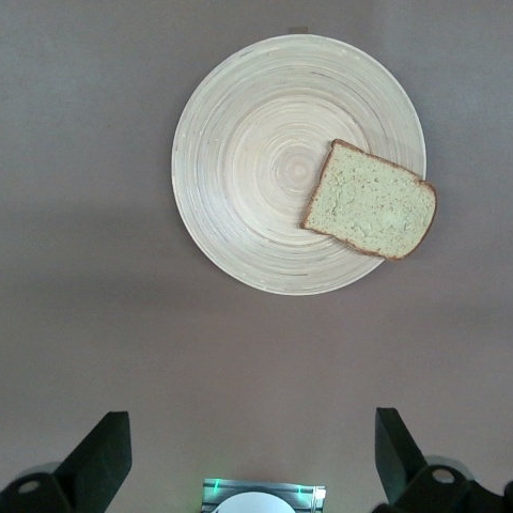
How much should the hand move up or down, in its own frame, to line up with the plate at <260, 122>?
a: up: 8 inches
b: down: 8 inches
a
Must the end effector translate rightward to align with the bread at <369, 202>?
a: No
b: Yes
b
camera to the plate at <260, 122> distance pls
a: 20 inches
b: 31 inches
a
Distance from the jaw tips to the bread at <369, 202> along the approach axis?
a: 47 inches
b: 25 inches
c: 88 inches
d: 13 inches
d
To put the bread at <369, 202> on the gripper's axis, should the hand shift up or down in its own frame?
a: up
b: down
a
